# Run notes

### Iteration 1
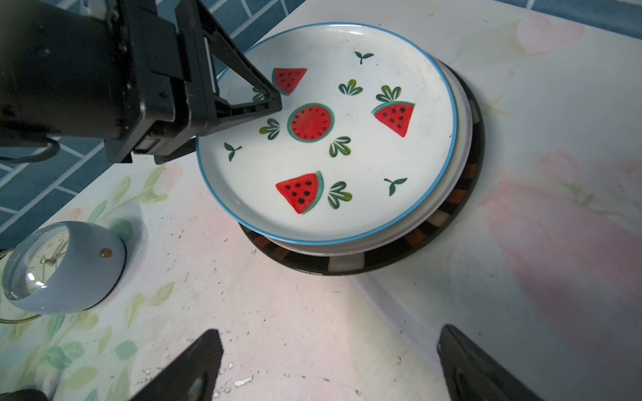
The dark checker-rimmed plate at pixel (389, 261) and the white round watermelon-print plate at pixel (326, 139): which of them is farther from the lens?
The white round watermelon-print plate


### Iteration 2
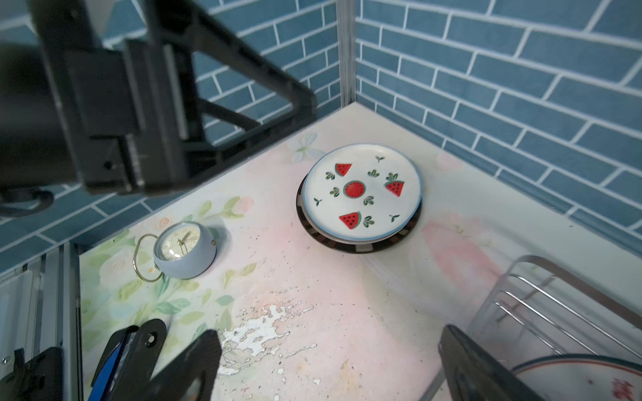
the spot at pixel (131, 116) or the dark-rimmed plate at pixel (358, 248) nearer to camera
The spot at pixel (131, 116)

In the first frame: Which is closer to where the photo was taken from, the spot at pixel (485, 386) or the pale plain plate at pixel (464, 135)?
The spot at pixel (485, 386)

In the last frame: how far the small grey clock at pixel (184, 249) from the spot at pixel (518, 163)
Around 60.4 centimetres

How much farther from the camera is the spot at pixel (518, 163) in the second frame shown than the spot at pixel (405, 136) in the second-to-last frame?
23.9 centimetres

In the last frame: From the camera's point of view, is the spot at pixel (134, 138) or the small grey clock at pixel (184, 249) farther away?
The small grey clock at pixel (184, 249)

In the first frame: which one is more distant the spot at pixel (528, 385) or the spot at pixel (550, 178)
The spot at pixel (550, 178)

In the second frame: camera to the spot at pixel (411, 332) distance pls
Around 30.2 centimetres

